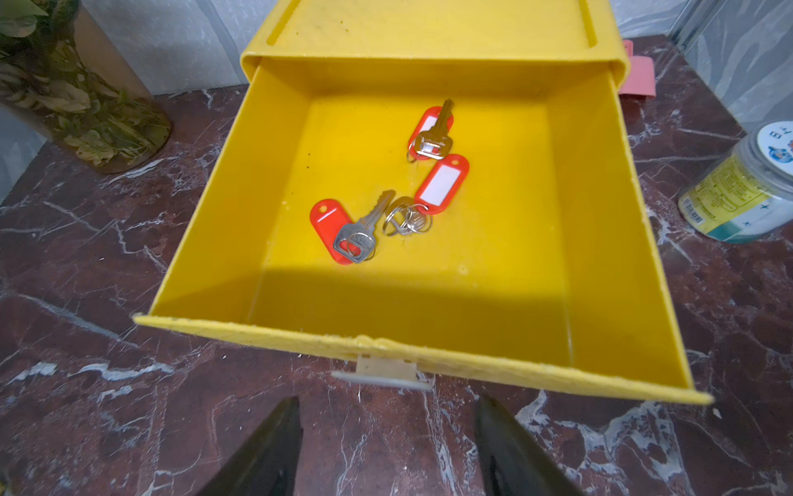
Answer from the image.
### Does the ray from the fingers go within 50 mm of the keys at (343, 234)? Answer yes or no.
Yes

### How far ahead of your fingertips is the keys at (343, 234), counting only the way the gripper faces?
That'd be 0.097 m.

